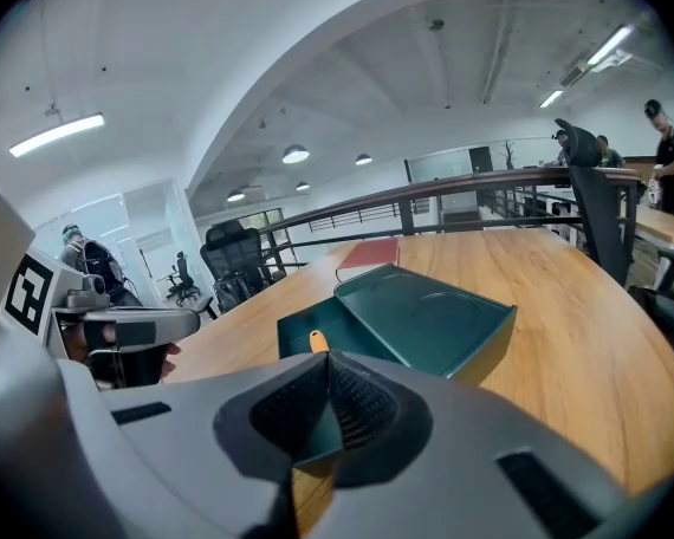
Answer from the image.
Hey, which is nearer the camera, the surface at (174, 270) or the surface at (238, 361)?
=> The surface at (238, 361).
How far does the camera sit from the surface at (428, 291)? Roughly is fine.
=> 25 centimeters.
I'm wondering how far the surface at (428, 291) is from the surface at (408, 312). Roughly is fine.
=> 5 centimeters.
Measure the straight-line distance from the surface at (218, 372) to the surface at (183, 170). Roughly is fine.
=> 372 centimeters.
